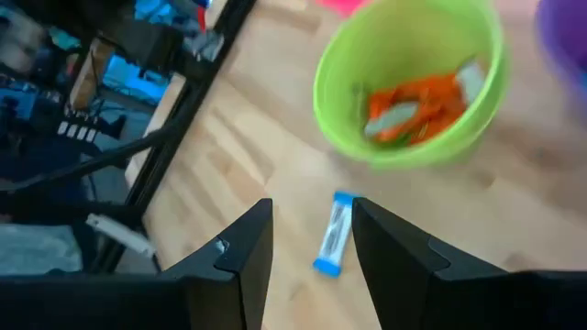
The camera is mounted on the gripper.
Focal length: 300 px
<question>If the purple cup at pixel (561, 16) were perfectly sharp in this shot, would any blur on the green cup at pixel (406, 40) come from it being in front of the focus or behind the focus?</question>
<answer>Behind the focus.</answer>
<question>With x set to the purple cup at pixel (561, 16)'s center column, would img[:, x:] contain the green cup at pixel (406, 40)'s center?</question>
<answer>No.</answer>
<question>Turned upside down, would this picture show the purple cup at pixel (561, 16) on the gripper's right?</question>
<answer>No.</answer>
<question>Pulled directly away from the camera, would the purple cup at pixel (561, 16) lead the way ahead of the green cup at pixel (406, 40)?</question>
<answer>No.</answer>
